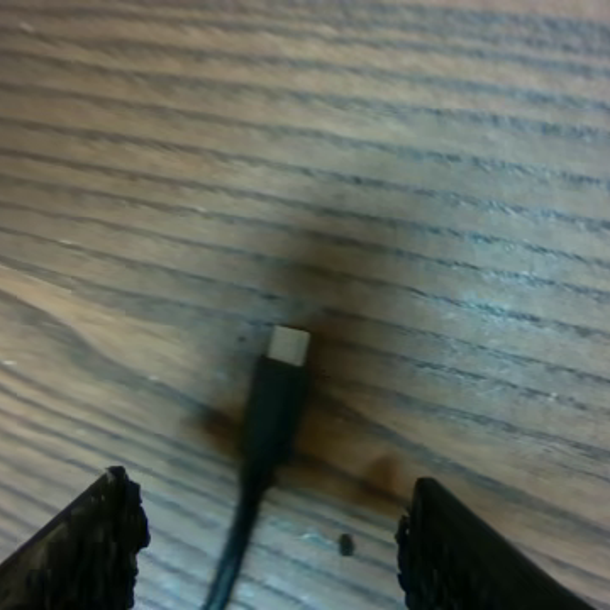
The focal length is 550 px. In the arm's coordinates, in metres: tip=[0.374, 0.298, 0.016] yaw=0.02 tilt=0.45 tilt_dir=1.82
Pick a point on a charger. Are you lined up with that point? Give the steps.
Charger: at (280, 404)
Going straight down, the gripper lands at: (294, 465)
Offset right in the image ≈ -0.004 m
Offset up in the image ≈ 0.013 m
Image right, in the arm's axes = (cos(yaw), sin(yaw)) = (cos(0.02), sin(0.02)) = (1.000, 0.020)
Image up, in the arm's axes = (-sin(yaw), cos(yaw)) = (-0.020, 1.000)
Move = offset right · image right + offset up · image up = -0.004 · (1.000, 0.020) + 0.013 · (-0.020, 1.000) = (-0.004, 0.013) m
New position = tip + move = (0.374, 0.298) + (-0.004, 0.013) = (0.370, 0.311) m
Length of the move = √((-0.004)² + 0.013²) = 0.014 m
Lined up (within 0.02 m)? 0.014 < 0.02, so yes
